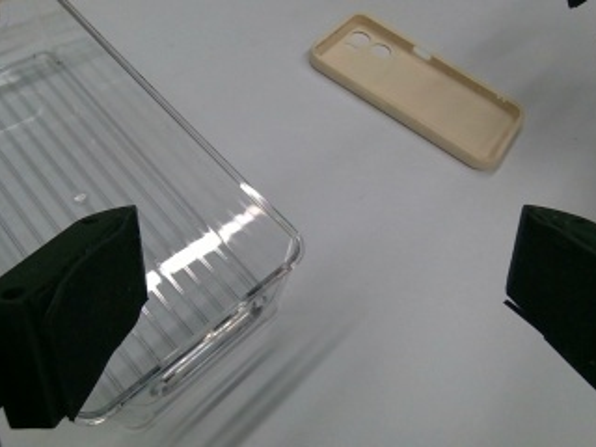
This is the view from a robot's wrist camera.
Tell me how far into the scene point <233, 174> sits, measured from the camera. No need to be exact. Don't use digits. two hundred fifty-five millimetres
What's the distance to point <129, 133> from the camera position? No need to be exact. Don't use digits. two hundred sixty-four millimetres
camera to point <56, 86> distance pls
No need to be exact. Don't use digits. two hundred seventy-three millimetres
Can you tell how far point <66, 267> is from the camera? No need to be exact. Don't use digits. sixty-seven millimetres
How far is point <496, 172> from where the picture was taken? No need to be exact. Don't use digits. two hundred ninety-six millimetres
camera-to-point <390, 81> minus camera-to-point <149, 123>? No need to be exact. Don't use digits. fifty-seven millimetres
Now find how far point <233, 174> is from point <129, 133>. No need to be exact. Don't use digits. seventy-six millimetres
